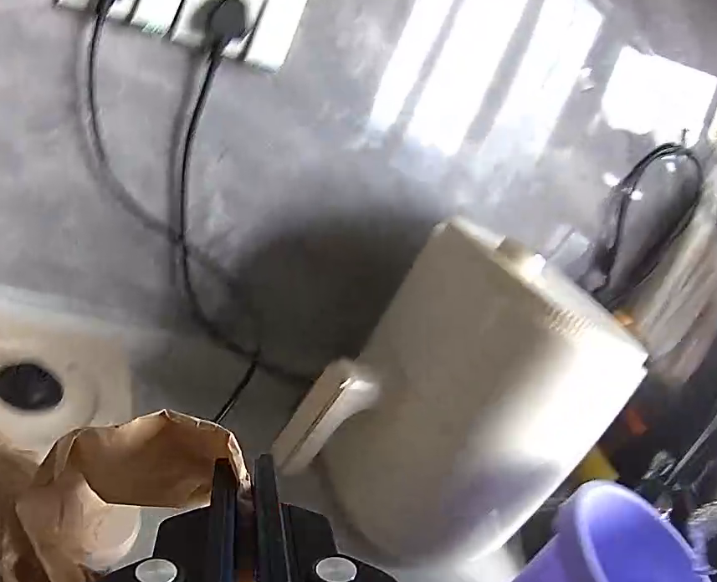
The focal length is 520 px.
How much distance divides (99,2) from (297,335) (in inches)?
14.25

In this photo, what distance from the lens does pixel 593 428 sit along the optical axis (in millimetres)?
392

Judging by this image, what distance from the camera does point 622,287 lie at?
2.271 feet

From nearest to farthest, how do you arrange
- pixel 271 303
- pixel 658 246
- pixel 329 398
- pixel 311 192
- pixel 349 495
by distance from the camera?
1. pixel 329 398
2. pixel 349 495
3. pixel 311 192
4. pixel 271 303
5. pixel 658 246

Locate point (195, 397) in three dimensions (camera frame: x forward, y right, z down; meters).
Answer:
(0.462, -0.153, 0.101)

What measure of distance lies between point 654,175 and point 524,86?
0.913 feet

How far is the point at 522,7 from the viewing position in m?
0.433

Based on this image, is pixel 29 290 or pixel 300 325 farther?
pixel 300 325

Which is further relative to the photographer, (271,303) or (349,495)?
(271,303)

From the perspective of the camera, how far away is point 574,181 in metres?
0.565

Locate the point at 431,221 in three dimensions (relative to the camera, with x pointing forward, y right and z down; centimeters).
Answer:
(51.4, 7.5, -7.0)

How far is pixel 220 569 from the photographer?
0.237 ft

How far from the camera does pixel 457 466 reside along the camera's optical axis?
14.22 inches

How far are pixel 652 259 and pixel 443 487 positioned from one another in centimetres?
52.2

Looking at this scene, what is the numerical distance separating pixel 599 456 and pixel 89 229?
74.5 centimetres

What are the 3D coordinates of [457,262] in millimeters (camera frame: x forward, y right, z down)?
(388, 76, -22)

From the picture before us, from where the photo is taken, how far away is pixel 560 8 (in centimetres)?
44.8

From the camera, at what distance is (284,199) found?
0.442m

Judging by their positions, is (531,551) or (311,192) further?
(531,551)

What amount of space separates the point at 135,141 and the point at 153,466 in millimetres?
322

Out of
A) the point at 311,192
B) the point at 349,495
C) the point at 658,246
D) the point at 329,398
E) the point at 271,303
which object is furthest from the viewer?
the point at 658,246

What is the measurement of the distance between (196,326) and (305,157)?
0.188m

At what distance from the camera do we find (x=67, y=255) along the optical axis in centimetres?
38.3
